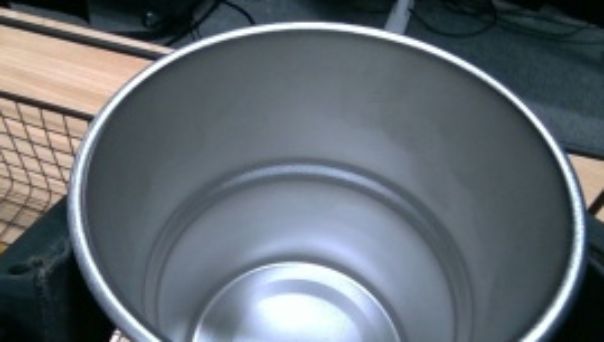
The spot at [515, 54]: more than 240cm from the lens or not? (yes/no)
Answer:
No
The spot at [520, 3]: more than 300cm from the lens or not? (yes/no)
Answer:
No
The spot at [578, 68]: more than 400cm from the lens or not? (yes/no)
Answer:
No
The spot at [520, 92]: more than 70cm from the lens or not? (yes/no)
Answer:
Yes
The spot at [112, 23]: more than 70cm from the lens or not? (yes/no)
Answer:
Yes
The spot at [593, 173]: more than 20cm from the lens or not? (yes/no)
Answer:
Yes
